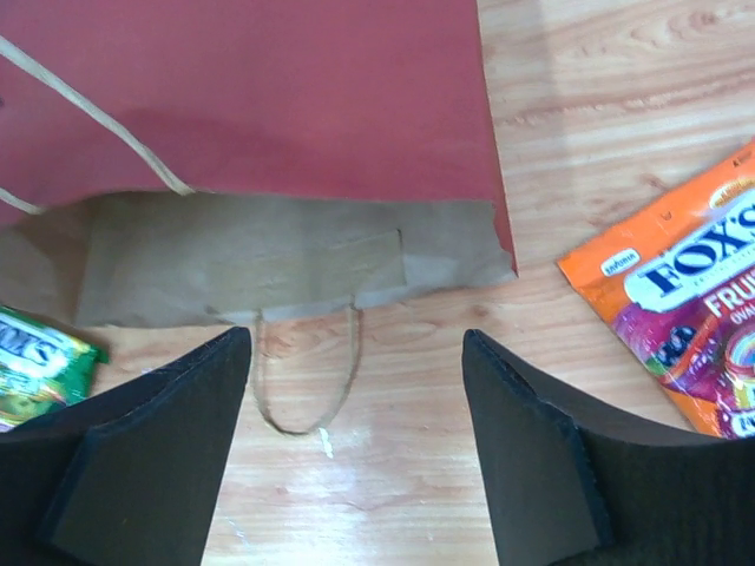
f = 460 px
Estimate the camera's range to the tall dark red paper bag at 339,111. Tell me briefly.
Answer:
20.9cm or so.
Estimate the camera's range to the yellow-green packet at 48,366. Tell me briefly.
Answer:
35.7cm or so.
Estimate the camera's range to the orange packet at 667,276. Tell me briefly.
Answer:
26.9cm or so.
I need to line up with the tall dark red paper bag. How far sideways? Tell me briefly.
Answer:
It comes to 1.0cm to the left.
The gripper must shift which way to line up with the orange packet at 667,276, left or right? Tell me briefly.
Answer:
Looks like right.
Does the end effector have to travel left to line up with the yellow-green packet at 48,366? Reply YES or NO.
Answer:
YES
